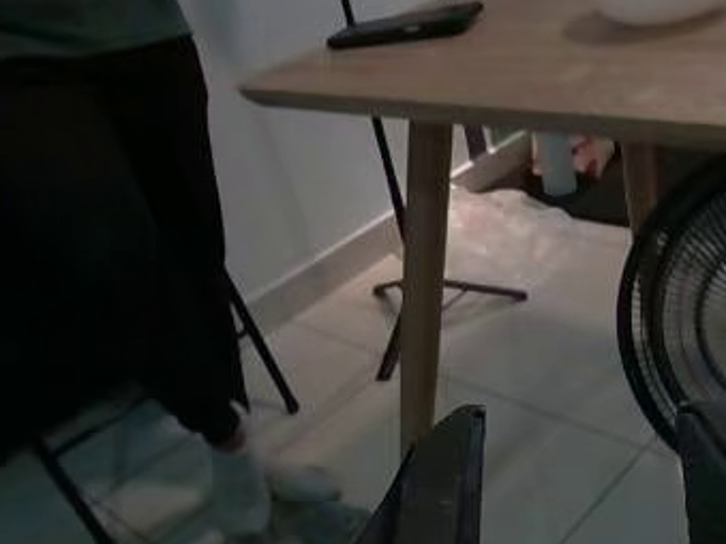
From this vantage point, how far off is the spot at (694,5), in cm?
Estimated at 64.5 centimeters.
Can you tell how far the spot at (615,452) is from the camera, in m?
Its depth is about 1.206 meters.
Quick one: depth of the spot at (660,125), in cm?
It's about 49.7 centimeters away.
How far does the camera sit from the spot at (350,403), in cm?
About 148.6 centimeters from the camera.
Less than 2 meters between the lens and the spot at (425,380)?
Yes.
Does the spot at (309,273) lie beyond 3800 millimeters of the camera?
No.
